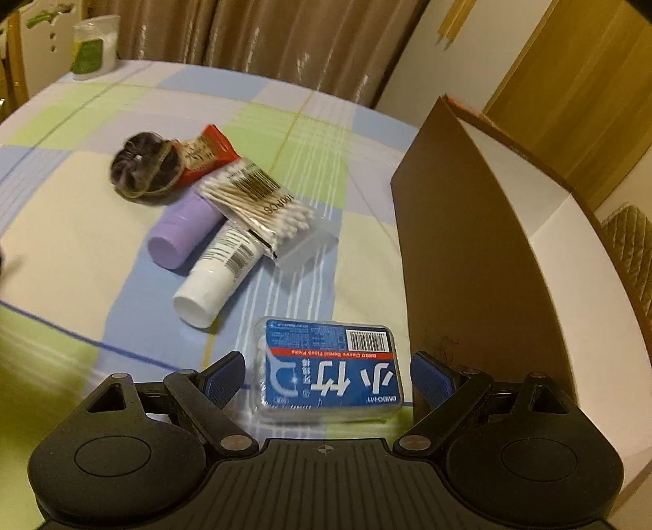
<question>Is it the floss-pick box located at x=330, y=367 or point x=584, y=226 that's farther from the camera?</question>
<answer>My answer is point x=584, y=226.</answer>
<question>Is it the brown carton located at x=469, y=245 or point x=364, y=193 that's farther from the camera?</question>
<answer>My answer is point x=364, y=193.</answer>
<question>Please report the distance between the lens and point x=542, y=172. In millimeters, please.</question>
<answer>Roughly 288 millimeters.</answer>
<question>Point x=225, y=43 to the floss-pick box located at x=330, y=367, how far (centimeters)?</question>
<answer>Roughly 140.9 centimeters.</answer>
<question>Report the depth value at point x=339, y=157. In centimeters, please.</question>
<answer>About 32.9 centimeters.</answer>
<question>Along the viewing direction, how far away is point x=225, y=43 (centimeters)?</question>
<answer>Depth: 96.3 centimeters.</answer>
